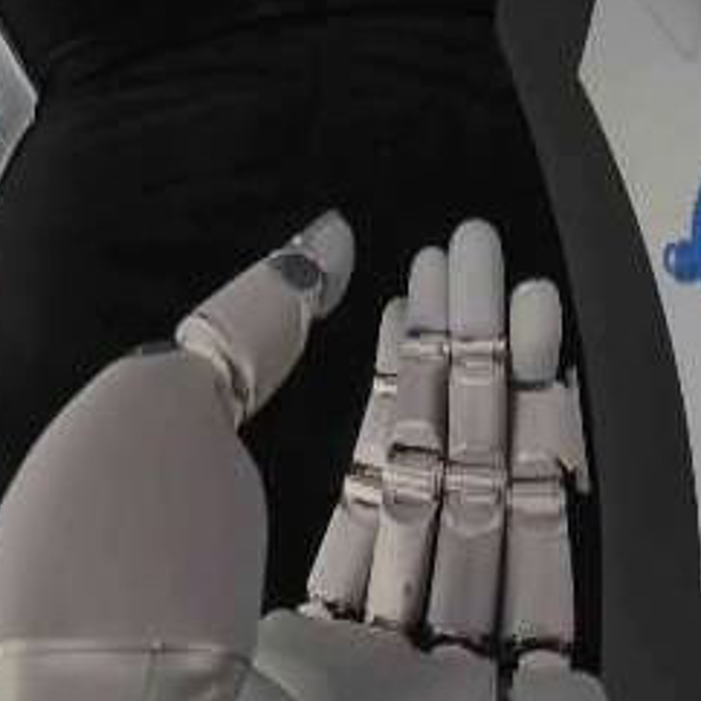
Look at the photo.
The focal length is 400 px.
The spot at pixel column 383, row 262 sits 727 mm from the camera.
The spot at pixel column 175, row 172 sits 888 mm from the camera.
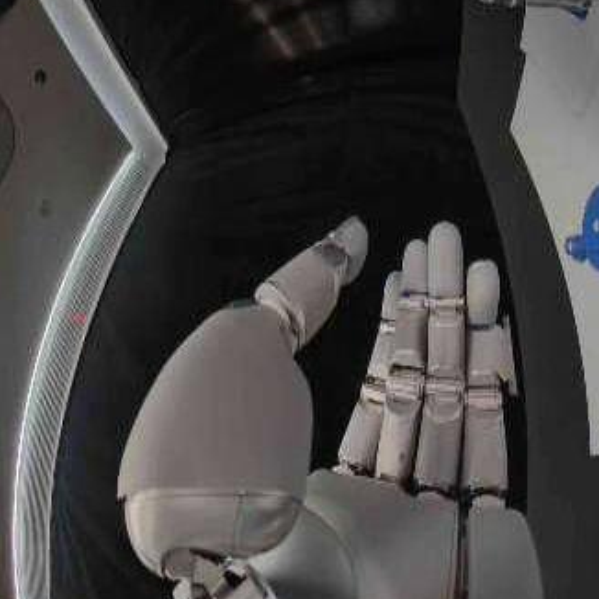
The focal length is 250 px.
The spot at pixel column 296, row 76 sits 1104 mm from the camera.
The spot at pixel column 158, row 311 sits 936 mm from the camera.
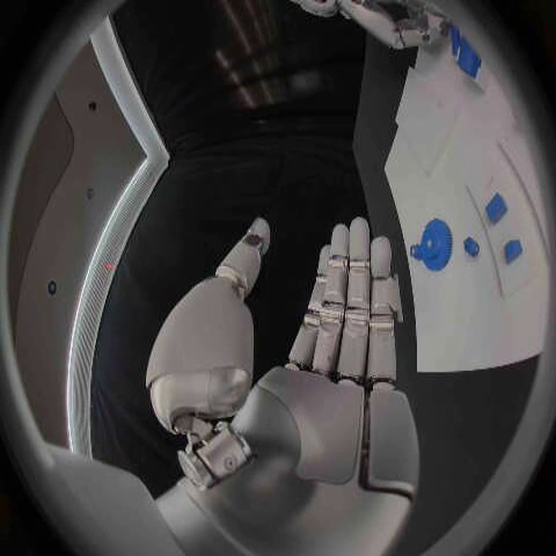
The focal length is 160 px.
The spot at pixel column 143, row 270 sits 830 mm from the camera.
The spot at pixel column 264, row 312 sits 652 mm from the camera.
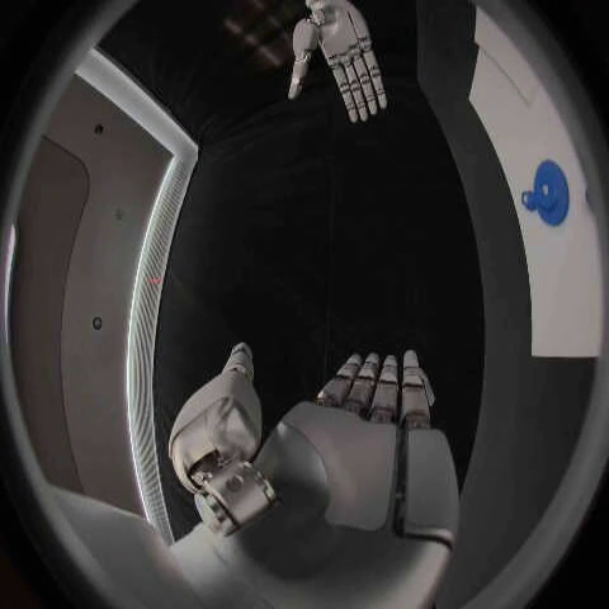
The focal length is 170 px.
The spot at pixel column 241, row 279 sits 769 mm from the camera.
The spot at pixel column 399, row 163 sits 549 mm from the camera.
